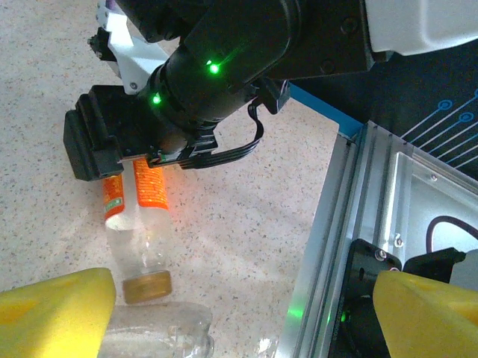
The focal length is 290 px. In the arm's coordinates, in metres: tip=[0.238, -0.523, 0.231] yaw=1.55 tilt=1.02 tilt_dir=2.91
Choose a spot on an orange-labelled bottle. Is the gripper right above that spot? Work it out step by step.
Orange-labelled bottle: pixel (138, 224)
Where the gripper would land: (171, 321)
Error right in the image ≈ -0.044 m
Error up in the image ≈ 0.079 m
Image right, in the arm's axes = (cos(yaw), sin(yaw)) = (cos(1.55), sin(1.55)) = (0.021, 1.000)
Image up, in the arm's axes = (-sin(yaw), cos(yaw)) = (-1.000, 0.021)
Move = error right · image right + error up · image up = -0.044 · (0.021, 1.000) + 0.079 · (-1.000, 0.021) = (-0.080, -0.042) m
New position = tip + move = (0.238, -0.523) + (-0.080, -0.042) = (0.158, -0.565) m
Distance to move = √((-0.080)² + (-0.042)²) = 0.090 m
Lined up (within 0.02 m)? 0.090 ≥ 0.02, so no
